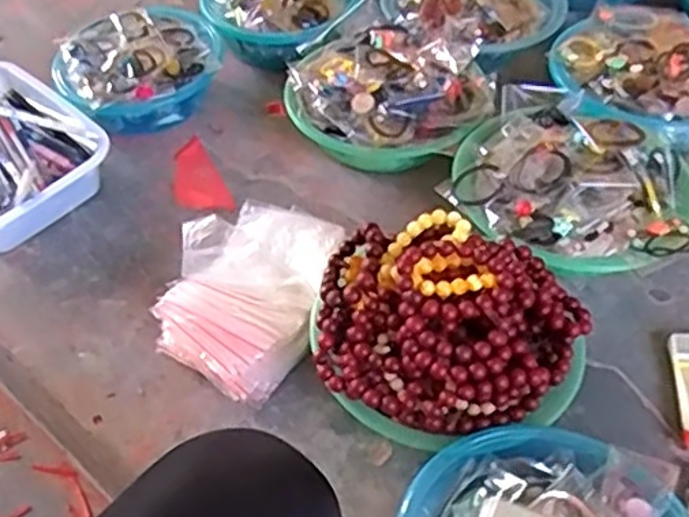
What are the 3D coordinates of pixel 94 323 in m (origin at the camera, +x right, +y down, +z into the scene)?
(-0.274, 0.072, 0.843)

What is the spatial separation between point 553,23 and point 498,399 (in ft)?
1.996

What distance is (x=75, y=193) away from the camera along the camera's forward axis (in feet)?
2.974

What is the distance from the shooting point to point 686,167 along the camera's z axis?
2.885 ft

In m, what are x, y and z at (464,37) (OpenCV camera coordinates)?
(0.143, -0.270, 0.997)

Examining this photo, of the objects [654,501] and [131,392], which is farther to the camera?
[131,392]

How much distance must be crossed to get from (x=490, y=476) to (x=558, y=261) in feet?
0.835

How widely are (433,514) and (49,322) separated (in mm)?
456

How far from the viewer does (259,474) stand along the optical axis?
17.43 inches

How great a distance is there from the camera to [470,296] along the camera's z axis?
2.244ft

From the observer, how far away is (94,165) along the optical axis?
907mm

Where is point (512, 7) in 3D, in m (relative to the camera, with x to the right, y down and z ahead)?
(0.220, -0.336, 1.103)

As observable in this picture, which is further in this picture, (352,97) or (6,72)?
(6,72)

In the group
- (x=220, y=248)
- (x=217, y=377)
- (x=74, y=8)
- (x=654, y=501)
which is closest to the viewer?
(x=654, y=501)

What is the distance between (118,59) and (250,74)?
0.641 ft

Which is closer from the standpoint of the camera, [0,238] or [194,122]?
[0,238]

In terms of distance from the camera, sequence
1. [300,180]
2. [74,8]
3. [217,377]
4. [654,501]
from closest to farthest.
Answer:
[654,501], [217,377], [300,180], [74,8]

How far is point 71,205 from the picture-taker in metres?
0.928

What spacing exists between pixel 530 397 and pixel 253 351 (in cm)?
24.9

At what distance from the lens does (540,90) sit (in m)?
0.944

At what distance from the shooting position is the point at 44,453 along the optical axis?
0.947 meters

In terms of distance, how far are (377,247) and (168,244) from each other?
278mm

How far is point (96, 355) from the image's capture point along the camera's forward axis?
2.627ft
